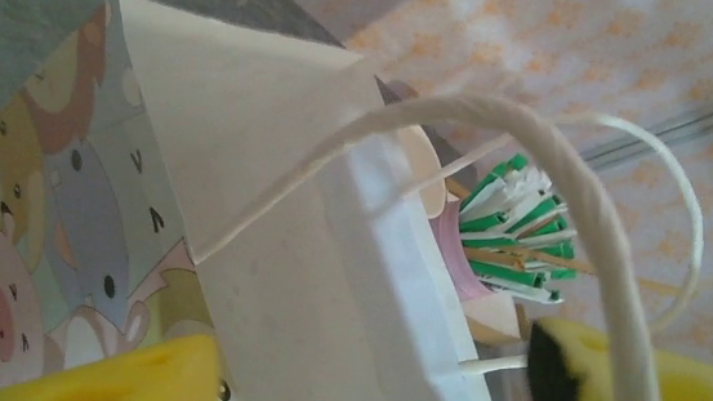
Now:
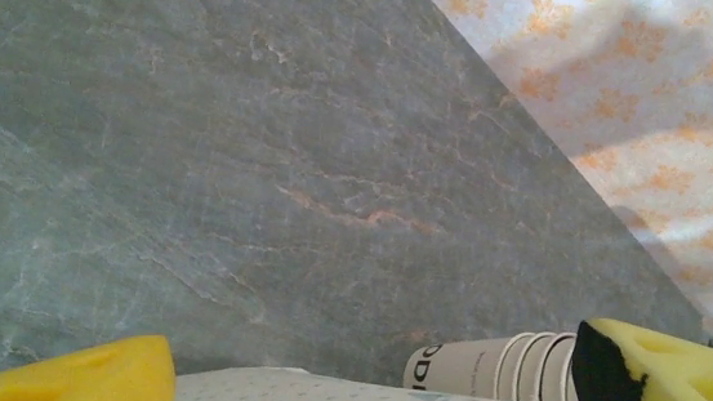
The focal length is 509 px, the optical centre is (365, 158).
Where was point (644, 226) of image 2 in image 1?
[416, 96]
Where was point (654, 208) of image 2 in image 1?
[419, 76]
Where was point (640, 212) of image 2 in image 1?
[410, 83]
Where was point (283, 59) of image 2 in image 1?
out of view
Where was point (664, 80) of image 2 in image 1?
out of view
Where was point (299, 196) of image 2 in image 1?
hidden
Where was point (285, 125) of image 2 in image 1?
[29, 0]
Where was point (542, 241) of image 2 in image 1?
hidden
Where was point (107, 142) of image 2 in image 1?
out of view
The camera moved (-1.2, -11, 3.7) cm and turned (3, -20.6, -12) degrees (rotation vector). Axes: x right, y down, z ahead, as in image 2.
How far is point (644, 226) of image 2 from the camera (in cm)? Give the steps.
In image 1: (416, 96)
Lens distortion: small
With the camera's turn undone = (416, 96) rotated by (-3, 20.6, 12) degrees = (626, 151)
Parallax in y = 151 - 226 = -75 px
Pixels from centre = 151 - 158 = -7 px
Depth = (focal length * move down - pixels from centre * move ahead) / parallax = (509 * (-11) - (-7) * 3.7) / (-75) = (-5599 - (-25.9)) / (-75) = -5573.1 / (-75) = 74.3 cm
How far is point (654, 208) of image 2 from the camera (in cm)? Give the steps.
In image 1: (419, 76)
Lens distortion: small
With the camera's turn undone = (419, 76) rotated by (-3, 20.6, 12) degrees = (634, 130)
Parallax in y = 130 - 208 = -78 px
Pixels from centre = 130 - 158 = -28 px
Depth = (focal length * move down - pixels from centre * move ahead) / parallax = (509 * (-11) - (-28) * 3.7) / (-78) = (-5599 - (-103.6)) / (-78) = -5495.4 / (-78) = 70.5 cm
